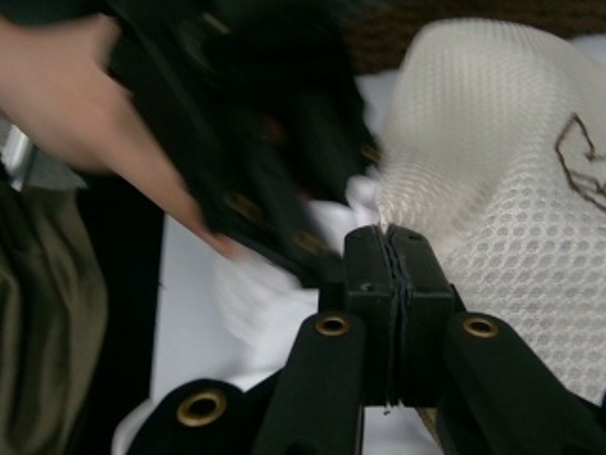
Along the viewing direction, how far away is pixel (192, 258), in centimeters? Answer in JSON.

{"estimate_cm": 28.4}

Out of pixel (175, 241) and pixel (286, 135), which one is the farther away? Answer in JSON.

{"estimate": "pixel (175, 241)"}

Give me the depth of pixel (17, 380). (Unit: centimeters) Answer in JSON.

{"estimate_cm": 32.8}

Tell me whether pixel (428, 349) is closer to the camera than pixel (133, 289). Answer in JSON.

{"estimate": true}

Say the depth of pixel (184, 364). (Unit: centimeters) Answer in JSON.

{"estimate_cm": 25.4}

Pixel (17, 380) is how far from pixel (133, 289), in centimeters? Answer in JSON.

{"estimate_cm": 10.2}

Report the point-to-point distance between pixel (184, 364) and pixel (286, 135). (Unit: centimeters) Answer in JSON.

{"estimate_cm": 16.5}

